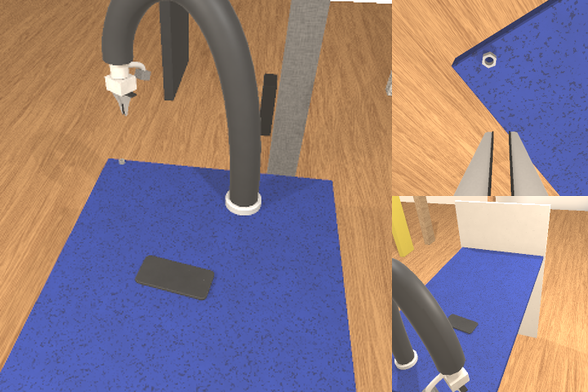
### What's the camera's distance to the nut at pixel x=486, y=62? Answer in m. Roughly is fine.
Approximately 0.23 metres.

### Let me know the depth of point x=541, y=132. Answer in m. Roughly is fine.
About 0.30 metres from the camera.

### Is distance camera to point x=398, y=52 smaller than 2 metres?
Yes.

